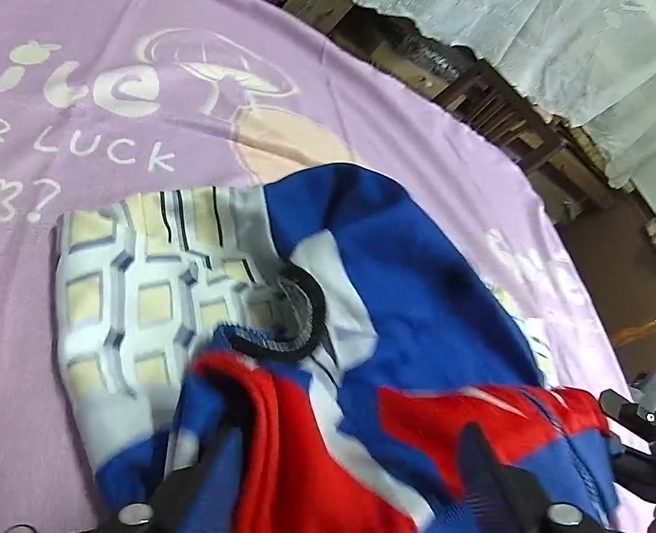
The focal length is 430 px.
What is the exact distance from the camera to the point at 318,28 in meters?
1.093

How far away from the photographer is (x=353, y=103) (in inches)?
17.93

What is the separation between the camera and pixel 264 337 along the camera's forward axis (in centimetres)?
17.0

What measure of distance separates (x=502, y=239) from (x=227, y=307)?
0.383m

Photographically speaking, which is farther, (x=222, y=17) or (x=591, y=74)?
(x=591, y=74)

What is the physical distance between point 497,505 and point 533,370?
178 millimetres

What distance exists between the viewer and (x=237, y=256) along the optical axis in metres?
0.203

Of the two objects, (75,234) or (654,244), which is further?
(654,244)

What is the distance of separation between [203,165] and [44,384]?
0.163 metres

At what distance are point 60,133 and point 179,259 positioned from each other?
0.365 feet

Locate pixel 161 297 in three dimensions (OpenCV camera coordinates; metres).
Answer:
(-0.068, 0.011, 0.166)

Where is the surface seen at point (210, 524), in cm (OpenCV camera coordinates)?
(-2.9, 5.9, 8.4)

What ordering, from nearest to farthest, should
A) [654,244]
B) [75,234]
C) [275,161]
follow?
[75,234] < [275,161] < [654,244]

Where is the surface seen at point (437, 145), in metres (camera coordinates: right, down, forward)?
(0.145, -0.167, 0.550)

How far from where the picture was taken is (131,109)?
0.241m

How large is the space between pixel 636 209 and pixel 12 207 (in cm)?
186.9

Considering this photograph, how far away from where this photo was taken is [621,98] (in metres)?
1.139

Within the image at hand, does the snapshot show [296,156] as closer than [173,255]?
No

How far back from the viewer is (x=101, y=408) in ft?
0.399

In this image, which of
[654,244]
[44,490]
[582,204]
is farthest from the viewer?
[582,204]

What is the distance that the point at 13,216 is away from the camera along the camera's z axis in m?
0.154

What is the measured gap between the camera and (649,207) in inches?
53.56

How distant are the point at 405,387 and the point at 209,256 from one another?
10.9 centimetres
